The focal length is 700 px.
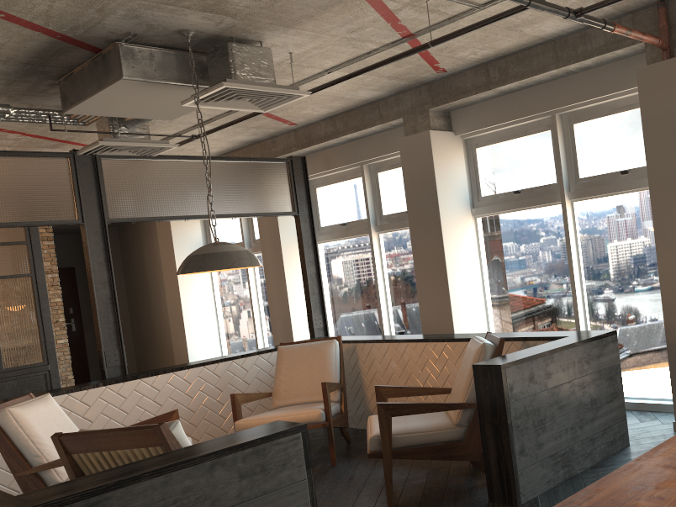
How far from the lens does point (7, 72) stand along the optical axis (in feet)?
19.7

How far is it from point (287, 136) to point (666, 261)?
205 inches

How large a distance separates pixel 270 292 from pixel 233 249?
14.2ft

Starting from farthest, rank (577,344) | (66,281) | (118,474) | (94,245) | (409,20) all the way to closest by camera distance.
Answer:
(66,281)
(94,245)
(409,20)
(577,344)
(118,474)

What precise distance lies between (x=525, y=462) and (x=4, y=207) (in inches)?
190

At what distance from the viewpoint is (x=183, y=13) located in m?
4.79

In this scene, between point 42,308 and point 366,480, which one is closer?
point 366,480

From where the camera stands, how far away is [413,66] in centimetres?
609

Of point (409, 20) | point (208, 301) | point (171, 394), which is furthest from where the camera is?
point (208, 301)

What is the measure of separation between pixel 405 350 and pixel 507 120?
2.23 metres

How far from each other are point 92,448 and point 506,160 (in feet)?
14.0

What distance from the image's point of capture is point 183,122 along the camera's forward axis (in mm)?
7897

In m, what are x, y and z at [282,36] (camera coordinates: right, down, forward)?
(-0.35, -1.48, 5.25)

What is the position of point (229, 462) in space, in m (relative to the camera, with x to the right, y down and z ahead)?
(-0.39, 0.82, 3.05)

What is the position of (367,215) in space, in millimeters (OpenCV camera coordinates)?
(320, -426, 8249)

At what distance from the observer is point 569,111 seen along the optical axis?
19.0ft

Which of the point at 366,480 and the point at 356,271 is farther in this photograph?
the point at 356,271

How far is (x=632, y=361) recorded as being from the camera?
551 cm

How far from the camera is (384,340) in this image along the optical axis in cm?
634

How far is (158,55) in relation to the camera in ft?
17.8

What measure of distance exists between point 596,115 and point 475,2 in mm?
1680

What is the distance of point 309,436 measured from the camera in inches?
269

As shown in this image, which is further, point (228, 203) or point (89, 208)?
point (228, 203)
